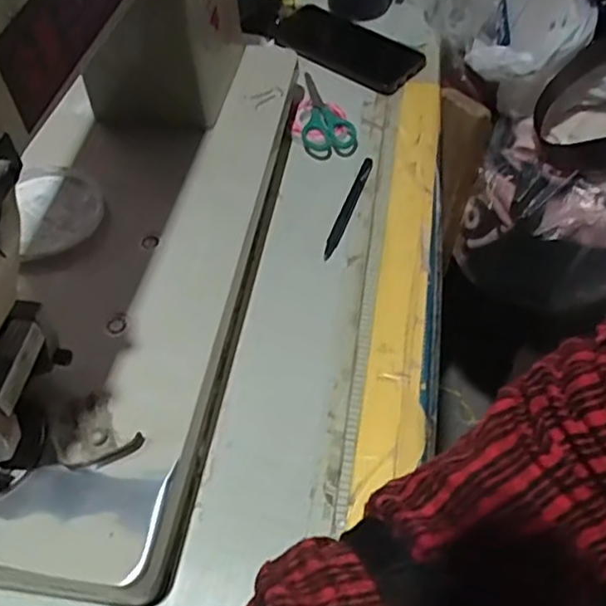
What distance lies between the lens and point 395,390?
45.9cm

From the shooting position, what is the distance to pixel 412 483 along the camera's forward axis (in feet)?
1.037

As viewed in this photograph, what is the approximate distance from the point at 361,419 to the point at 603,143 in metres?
0.422

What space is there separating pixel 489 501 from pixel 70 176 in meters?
0.406

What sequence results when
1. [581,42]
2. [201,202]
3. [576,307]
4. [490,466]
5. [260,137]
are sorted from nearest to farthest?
1. [490,466]
2. [201,202]
3. [260,137]
4. [581,42]
5. [576,307]

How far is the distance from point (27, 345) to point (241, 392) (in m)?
0.159

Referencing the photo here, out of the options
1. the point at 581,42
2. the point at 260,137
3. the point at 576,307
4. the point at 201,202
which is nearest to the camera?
the point at 201,202

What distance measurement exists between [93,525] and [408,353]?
24.3 cm

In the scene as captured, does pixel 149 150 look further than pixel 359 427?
Yes

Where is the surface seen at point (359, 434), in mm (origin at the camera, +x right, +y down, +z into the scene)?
(40, 92, 445)

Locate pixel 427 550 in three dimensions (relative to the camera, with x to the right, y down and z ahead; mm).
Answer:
(56, 112, 288)

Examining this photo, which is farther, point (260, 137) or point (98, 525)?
point (260, 137)

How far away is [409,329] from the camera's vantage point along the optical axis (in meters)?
0.492

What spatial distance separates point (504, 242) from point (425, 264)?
0.751ft

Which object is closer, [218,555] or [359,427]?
[218,555]

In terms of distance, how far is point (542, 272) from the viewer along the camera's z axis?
73.2 centimetres

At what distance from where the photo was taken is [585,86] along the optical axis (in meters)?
0.665

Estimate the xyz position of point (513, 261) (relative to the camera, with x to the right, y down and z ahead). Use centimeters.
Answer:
(24.5, -4.9, 73.1)

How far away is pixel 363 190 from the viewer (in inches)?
22.99

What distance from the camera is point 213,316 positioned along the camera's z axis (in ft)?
1.479

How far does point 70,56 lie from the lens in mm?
323

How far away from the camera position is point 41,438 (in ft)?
1.284

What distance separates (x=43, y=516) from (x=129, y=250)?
200 mm
